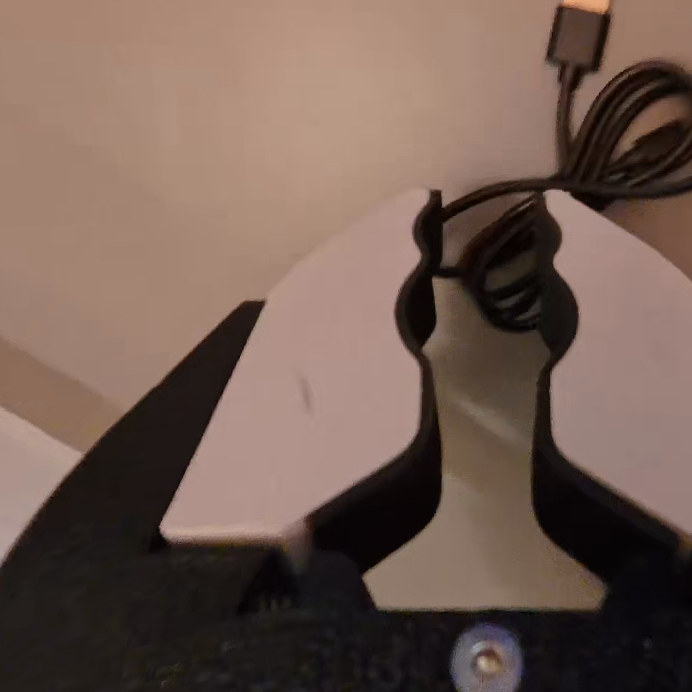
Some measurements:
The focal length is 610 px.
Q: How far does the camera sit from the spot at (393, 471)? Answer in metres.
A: I'd say 0.072 metres.
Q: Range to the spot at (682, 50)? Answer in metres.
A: I'd estimate 0.139 metres.
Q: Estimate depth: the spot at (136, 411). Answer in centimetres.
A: 8.6 centimetres or so.
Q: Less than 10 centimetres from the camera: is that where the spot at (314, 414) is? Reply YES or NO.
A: YES.
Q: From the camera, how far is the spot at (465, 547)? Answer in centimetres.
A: Its depth is about 20.9 centimetres.
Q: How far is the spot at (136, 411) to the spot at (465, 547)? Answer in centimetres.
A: Looks like 15.1 centimetres.
